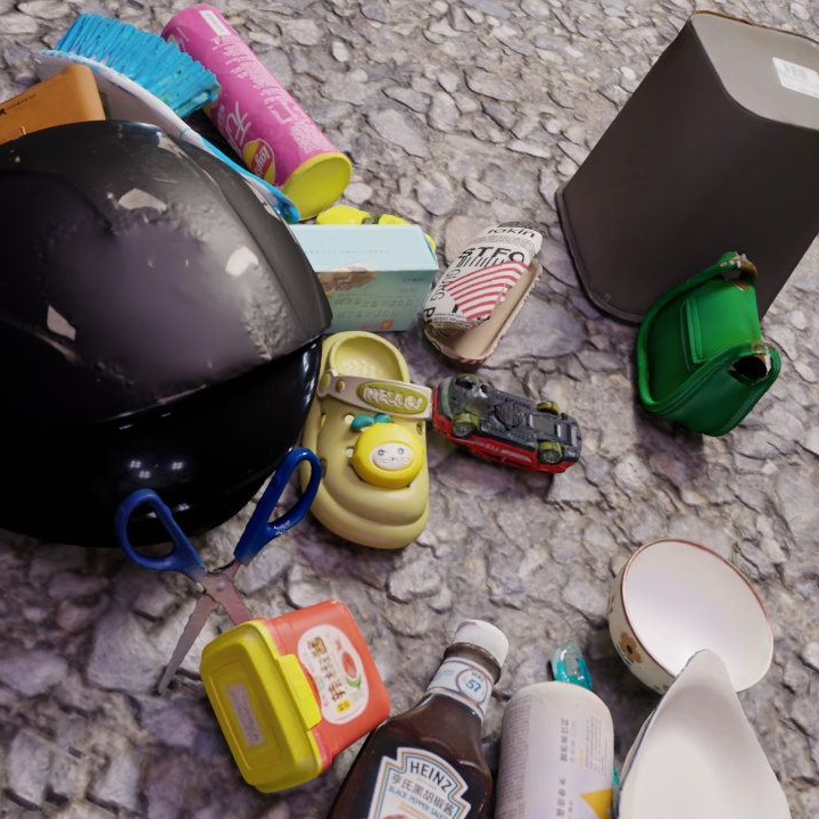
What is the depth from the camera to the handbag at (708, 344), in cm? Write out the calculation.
Edges: (725, 253), (724, 435)
Physical size across the view: about 15.2 cm
Apparent size = sqrt((725 - 724)^2 + (435 - 253)^2) = 182 px
Focal length: about 1040 px
Distance = focal length * physical size / apparent size = 1040 * 15.2 / 182 = 86.9 cm
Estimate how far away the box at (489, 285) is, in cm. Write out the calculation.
Edges: (530, 224), (446, 357)
Physical size across the view: about 13.3 cm
Apparent size = sqrt((530 - 446)^2 + (357 - 224)^2) = 157 px
Distance = focal length * physical size / apparent size = 1040 * 13.3 / 157 = 88.1 cm
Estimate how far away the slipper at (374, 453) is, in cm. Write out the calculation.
Edges: (367, 332), (364, 546)
Physical size across the view: about 15.1 cm
Apparent size = sqrt((367 - 364)^2 + (546 - 332)^2) = 214 px
Distance = focal length * physical size / apparent size = 1040 * 15.1 / 214 = 73.4 cm
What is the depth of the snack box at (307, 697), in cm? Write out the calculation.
Edges: (246, 620), (313, 779)
Physical size across the view: about 9.9 cm
Apparent size = sqrt((313 - 246)^2 + (779 - 620)^2) = 173 px
Distance = focal length * physical size / apparent size = 1040 * 9.9 / 173 = 59.5 cm
